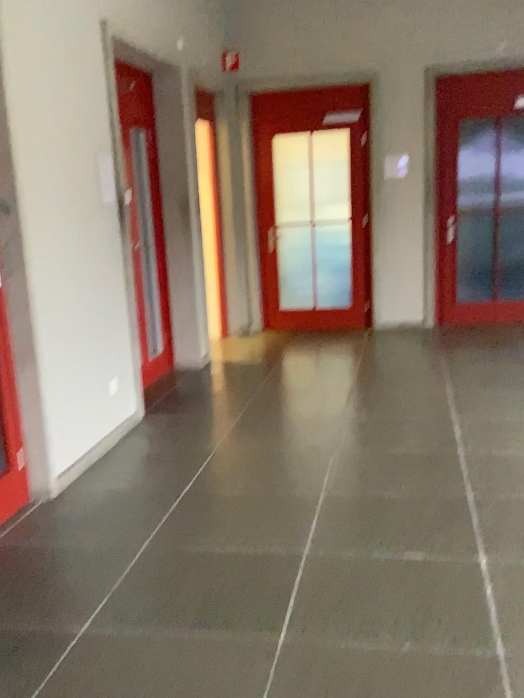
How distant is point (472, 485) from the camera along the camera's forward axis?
4058mm

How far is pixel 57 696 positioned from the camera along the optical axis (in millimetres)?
2409

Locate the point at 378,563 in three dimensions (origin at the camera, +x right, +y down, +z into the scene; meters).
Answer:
(0.46, 0.84, 3.23)

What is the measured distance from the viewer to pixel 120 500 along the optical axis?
13.3ft

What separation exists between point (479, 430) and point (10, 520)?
273 centimetres

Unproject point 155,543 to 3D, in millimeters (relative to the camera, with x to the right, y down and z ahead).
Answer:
(-453, 832, 3496)

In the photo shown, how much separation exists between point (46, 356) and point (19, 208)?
758 millimetres

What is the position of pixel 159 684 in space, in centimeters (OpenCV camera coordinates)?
(-31, 101, 245)

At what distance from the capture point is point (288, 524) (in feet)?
12.0

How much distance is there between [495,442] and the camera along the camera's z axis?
15.4 feet

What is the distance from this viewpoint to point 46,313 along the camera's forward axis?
4.18m

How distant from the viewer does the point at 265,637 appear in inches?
106

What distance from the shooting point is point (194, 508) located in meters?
3.88

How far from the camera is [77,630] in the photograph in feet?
9.16
